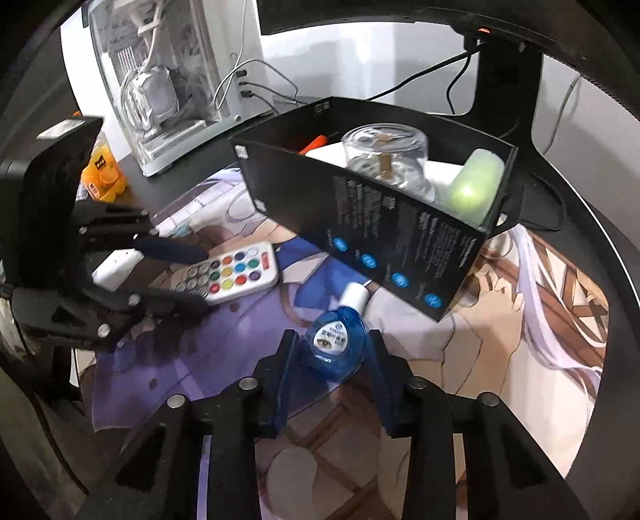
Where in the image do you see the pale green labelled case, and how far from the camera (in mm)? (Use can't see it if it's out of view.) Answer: can't see it
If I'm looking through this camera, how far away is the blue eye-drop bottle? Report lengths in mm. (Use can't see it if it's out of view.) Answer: 114 mm
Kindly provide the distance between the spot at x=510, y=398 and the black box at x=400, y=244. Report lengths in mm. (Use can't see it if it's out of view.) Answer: 108 mm
